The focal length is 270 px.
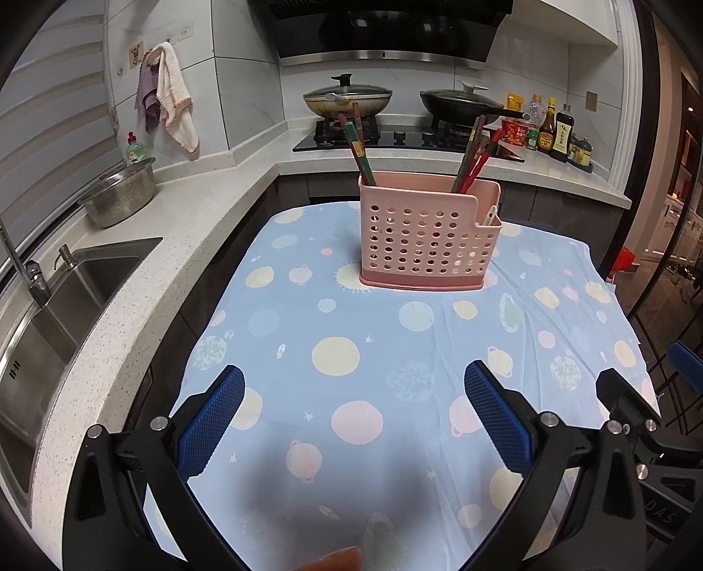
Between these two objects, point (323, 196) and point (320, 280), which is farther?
point (323, 196)

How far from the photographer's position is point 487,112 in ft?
2.206

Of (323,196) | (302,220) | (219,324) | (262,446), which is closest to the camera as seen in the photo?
(262,446)

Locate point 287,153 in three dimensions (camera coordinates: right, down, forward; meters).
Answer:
(-0.201, -0.407, 0.748)

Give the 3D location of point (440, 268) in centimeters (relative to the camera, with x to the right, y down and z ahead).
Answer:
(11.8, -2.3, 34.7)

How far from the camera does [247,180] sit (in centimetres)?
58.3

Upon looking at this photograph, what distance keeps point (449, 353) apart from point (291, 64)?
1250mm

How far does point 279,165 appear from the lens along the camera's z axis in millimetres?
683

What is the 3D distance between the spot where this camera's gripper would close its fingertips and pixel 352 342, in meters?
0.182

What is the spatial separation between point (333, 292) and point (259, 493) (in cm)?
26.8

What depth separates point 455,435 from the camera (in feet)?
0.720

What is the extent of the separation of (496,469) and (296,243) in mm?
433

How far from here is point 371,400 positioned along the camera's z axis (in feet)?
0.835

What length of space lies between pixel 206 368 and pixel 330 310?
176mm

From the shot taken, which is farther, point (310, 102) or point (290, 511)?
point (310, 102)

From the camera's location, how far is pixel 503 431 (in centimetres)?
7.1

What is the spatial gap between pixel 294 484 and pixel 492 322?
0.983 feet

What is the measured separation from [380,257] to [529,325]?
22.8cm

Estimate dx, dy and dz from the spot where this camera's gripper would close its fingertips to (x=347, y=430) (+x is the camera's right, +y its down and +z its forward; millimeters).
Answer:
(-4, 104, 101)

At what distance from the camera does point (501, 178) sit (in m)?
0.656

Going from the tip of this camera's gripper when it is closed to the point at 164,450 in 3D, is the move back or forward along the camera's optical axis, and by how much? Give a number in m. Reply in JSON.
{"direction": "back", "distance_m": 0.080}

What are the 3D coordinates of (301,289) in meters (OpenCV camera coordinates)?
(-0.072, 0.006, 0.376)

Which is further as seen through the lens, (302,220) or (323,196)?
(323,196)

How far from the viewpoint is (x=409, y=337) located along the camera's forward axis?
0.312m

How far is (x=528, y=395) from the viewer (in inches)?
9.34

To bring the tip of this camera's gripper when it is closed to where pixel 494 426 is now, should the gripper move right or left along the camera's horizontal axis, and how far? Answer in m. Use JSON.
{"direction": "right", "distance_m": 0.052}

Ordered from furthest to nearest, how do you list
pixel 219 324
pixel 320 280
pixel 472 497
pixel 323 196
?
pixel 323 196 → pixel 320 280 → pixel 219 324 → pixel 472 497
